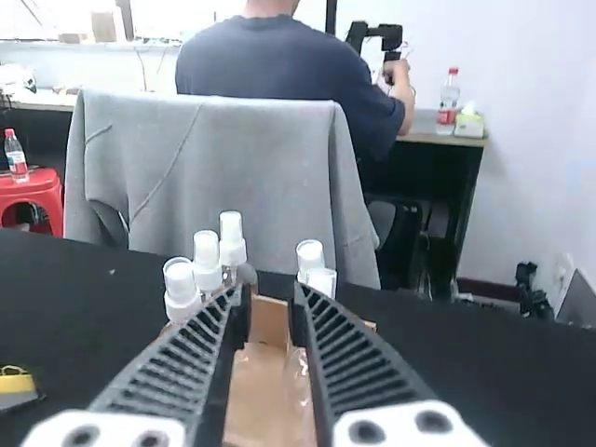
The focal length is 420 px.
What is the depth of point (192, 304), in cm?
29.0
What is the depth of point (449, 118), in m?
1.423
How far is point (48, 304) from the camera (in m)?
0.463
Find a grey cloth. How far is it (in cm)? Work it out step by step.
Location: (215, 168)
Edges: (68, 150), (362, 196)
Size in the image = sqrt((362 - 68)^2 + (196 - 150)^2) = 298 px
Real size: about 47.1 cm
Depth = focal length * real size / size in the image = 420 * 47.1 / 298 = 66.4 cm
